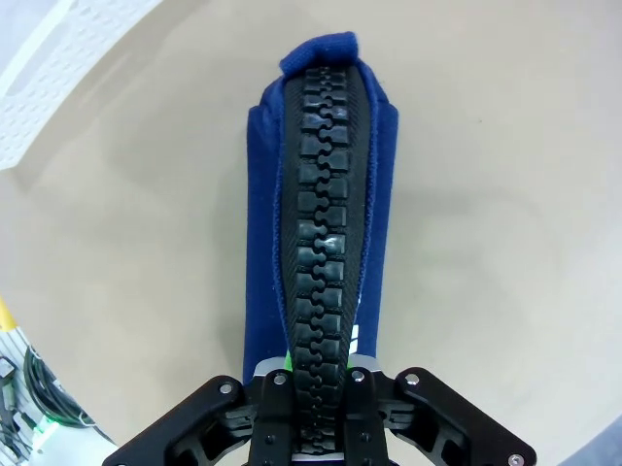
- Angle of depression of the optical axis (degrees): 78°
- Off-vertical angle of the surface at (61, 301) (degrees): 90°
